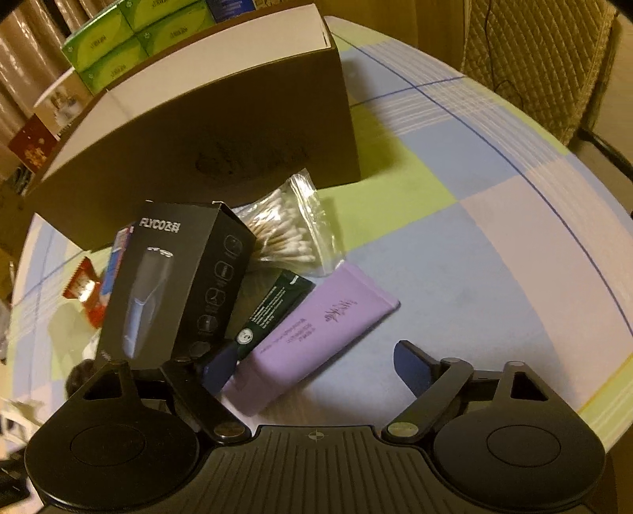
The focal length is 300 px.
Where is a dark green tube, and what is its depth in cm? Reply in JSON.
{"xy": [269, 308], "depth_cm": 18.4}
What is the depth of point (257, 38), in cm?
29.0
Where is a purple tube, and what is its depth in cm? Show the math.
Pixel: (317, 336)
Endpoints: (288, 316), (324, 363)
Apparent span = sqrt((324 - 288)^2 + (363 - 316)^2) = 59 px
True span: about 3.5 cm
Distance from the camera = focal length * true span / apparent span = 300 * 3.5 / 59 = 17.8 cm
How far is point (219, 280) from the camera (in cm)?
16.3
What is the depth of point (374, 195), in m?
0.22
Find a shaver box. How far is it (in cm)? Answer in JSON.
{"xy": [174, 285], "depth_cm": 14.9}
